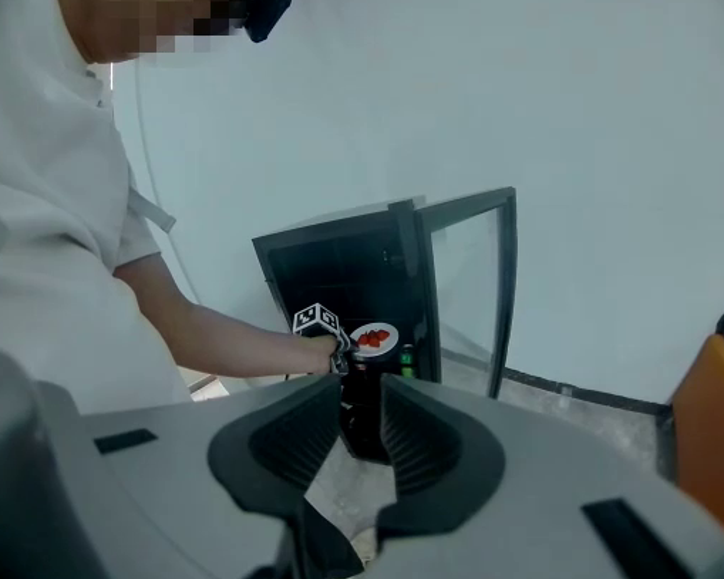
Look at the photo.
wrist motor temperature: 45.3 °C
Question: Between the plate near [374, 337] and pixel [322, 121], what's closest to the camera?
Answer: That's the plate near [374, 337].

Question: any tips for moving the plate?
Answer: Grip it by the rim and keep it level so the food on it doesn't slide off.

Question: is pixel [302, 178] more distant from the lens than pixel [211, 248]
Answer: Yes

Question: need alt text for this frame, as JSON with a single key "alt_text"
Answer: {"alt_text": "A person in a white shirt reaches into an open black cabinet holding a white plate of red food, seen past a gripper's dark jaws."}

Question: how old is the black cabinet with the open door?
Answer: Can't tell from a photo.

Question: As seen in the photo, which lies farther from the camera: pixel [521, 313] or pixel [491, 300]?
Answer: I'd go with pixel [521, 313].

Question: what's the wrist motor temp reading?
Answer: 45.3 °C

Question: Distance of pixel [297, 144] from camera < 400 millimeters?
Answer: No

